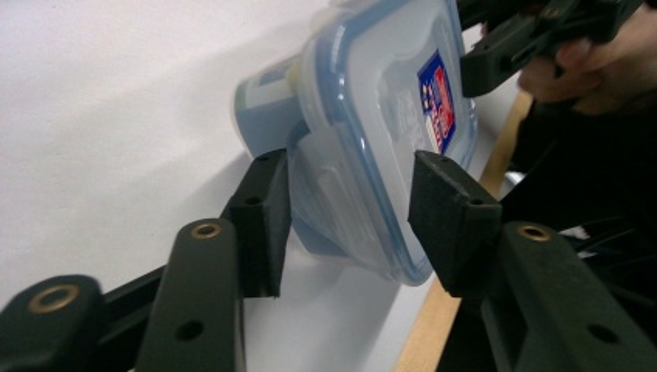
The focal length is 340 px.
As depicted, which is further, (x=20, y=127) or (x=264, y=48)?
(x=264, y=48)

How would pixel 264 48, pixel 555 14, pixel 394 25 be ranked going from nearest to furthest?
pixel 394 25
pixel 555 14
pixel 264 48

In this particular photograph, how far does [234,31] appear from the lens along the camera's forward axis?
0.608 feet

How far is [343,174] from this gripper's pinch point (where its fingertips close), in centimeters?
1.0

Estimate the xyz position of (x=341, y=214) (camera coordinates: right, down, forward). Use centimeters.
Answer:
(0.4, 0.9, 10.8)

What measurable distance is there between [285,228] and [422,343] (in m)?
0.104

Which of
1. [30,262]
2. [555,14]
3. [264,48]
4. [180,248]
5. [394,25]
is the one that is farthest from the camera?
[264,48]

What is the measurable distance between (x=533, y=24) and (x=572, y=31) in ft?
0.066

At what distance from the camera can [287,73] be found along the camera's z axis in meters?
0.111

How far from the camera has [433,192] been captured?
92mm

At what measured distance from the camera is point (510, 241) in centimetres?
7.0

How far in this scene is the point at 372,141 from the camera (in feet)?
0.339

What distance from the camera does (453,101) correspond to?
16.1cm

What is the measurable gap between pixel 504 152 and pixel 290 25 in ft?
0.712

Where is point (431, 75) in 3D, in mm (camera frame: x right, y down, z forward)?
(44, -48, 145)

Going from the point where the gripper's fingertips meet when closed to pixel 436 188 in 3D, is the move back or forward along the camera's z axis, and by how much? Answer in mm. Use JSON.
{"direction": "back", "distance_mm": 22}

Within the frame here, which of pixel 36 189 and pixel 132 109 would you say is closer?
pixel 36 189

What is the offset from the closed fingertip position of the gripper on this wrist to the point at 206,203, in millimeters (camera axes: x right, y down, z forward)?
(-58, 5, 21)

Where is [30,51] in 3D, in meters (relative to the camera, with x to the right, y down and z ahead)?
(-0.111, -0.050, 0.125)

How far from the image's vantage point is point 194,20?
17.4cm

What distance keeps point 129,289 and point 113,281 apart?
48 millimetres

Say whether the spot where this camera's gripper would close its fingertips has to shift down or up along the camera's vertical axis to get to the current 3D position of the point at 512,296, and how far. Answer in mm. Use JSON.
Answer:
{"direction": "down", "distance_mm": 22}

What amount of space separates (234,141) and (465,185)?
0.345ft

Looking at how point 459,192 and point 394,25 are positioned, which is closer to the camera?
point 459,192

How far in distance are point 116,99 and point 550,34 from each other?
195mm

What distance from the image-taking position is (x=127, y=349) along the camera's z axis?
2.37 inches

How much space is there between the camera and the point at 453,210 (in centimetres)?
8.1
